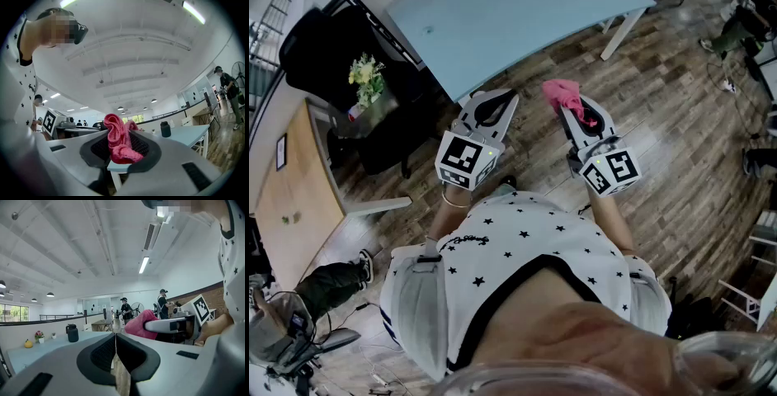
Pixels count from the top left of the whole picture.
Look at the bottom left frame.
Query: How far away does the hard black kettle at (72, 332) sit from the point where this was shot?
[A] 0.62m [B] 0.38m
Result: [A]
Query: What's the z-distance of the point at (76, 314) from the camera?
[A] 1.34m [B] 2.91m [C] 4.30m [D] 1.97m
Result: [C]
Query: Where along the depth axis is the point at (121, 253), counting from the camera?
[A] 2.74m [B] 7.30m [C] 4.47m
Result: [A]
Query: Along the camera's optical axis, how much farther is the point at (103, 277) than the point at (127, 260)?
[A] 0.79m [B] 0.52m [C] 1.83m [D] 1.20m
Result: [D]
